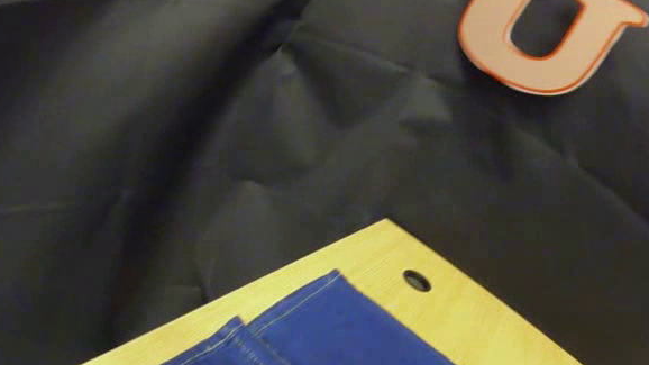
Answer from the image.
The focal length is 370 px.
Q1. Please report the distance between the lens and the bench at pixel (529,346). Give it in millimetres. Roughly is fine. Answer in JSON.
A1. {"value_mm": 545}

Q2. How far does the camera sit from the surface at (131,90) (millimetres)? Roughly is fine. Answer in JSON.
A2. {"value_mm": 543}

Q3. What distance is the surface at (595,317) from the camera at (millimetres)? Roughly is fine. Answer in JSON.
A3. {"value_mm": 520}

